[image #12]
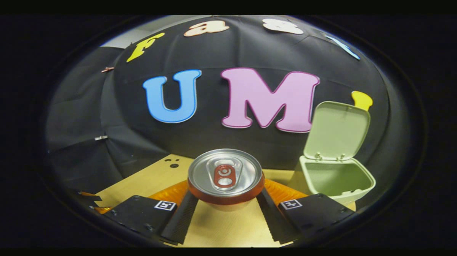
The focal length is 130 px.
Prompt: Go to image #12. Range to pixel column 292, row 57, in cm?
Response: 32.1 cm

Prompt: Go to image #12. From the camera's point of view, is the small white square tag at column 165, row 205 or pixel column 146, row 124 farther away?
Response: Pixel column 146, row 124

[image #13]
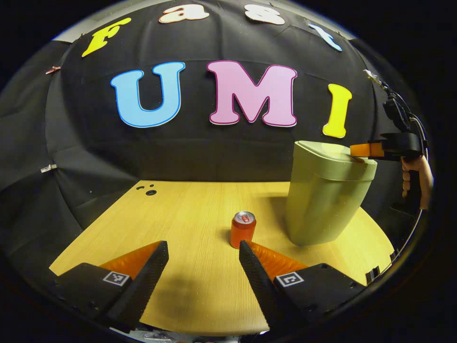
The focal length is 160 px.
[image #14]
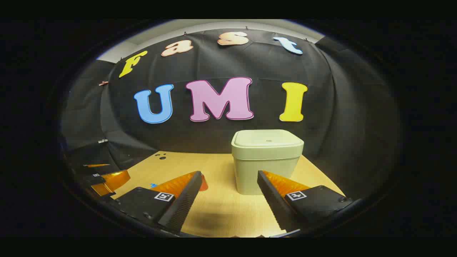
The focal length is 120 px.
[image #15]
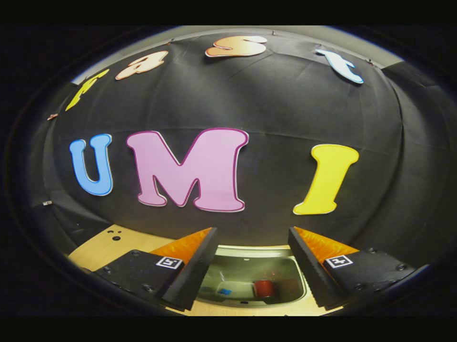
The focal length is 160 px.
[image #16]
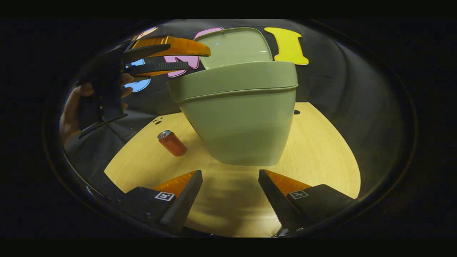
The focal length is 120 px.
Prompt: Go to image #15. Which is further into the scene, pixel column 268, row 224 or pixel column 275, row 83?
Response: Pixel column 268, row 224

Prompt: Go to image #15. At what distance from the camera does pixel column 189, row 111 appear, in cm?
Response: 36.3 cm

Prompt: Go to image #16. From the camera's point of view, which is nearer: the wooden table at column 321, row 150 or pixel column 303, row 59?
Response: The wooden table at column 321, row 150

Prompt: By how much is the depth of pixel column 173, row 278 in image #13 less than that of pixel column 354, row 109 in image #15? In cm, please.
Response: 4.8 cm

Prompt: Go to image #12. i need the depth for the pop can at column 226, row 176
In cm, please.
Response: 8.2 cm

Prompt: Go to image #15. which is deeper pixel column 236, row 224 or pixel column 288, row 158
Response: Pixel column 236, row 224

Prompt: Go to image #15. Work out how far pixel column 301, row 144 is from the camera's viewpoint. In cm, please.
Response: 36.3 cm

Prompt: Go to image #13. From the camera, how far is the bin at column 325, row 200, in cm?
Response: 27.2 cm

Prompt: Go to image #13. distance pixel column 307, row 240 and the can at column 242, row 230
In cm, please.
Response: 19.9 cm

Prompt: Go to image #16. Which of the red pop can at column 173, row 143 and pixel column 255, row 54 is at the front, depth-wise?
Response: Pixel column 255, row 54

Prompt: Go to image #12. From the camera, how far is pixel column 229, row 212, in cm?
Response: 34.3 cm

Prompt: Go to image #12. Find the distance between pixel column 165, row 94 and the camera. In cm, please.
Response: 47.1 cm

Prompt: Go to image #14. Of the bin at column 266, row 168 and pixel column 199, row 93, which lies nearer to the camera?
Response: The bin at column 266, row 168

